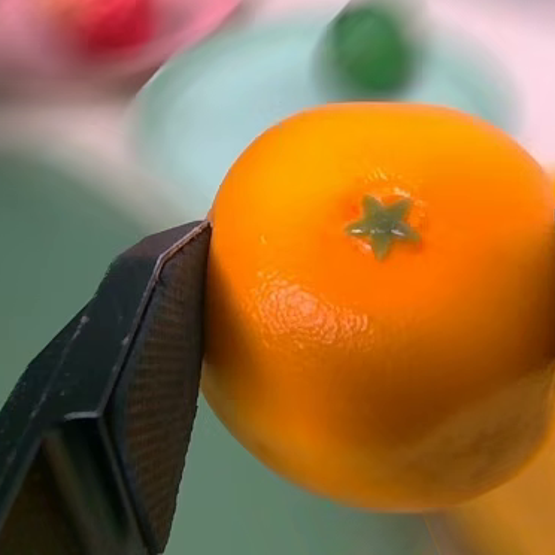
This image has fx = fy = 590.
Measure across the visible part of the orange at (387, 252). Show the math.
True span ≈ 6.8 cm
Opposite edges: (387, 103), (387, 509)
Span in pixels = 509 - 103 = 406 px
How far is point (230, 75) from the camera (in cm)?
36.2
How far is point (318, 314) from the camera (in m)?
0.08
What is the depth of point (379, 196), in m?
0.09
